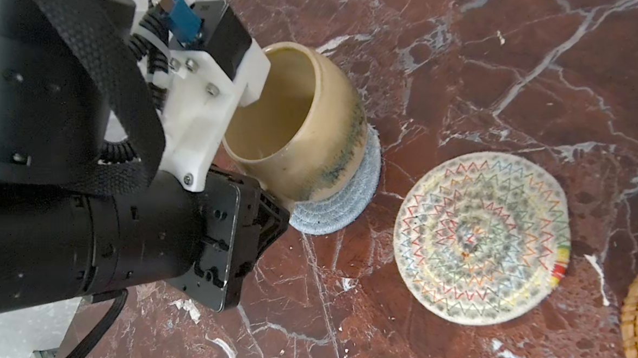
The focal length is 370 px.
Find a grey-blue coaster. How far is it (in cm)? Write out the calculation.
Location: (321, 217)
Endpoints: (306, 233), (380, 151)
Size in the image = sqrt((380 - 306)**2 + (233 - 151)**2) = 110 px
Physical size ~ 8.8 cm
Depth = focal length * physical size / size in the image = 370 * 8.8 / 110 = 29.6 cm
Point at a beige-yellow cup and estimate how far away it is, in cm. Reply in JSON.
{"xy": [307, 151], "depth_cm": 23.3}
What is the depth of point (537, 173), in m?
0.225
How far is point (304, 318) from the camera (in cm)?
30.5
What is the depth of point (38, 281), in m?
0.139
